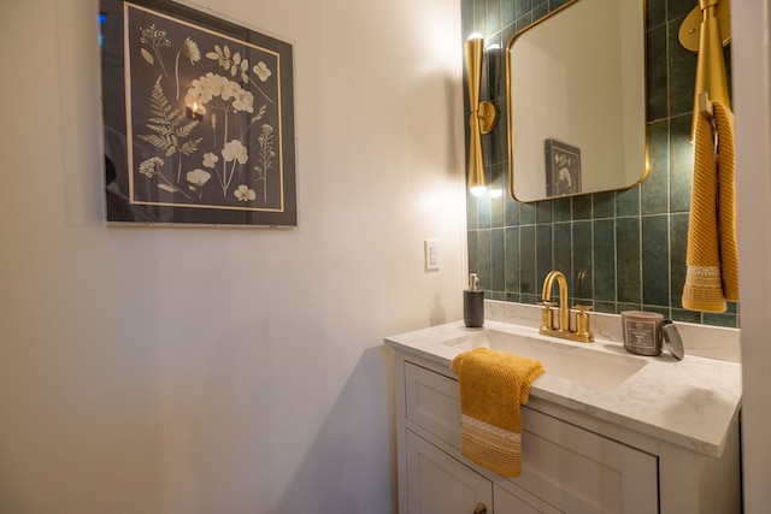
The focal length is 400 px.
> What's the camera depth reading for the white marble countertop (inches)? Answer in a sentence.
The depth is 29.0 inches.
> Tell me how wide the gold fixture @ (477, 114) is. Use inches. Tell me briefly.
3.8 inches, roughly.
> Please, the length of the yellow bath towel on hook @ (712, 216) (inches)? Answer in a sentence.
I'd guess 14.8 inches.
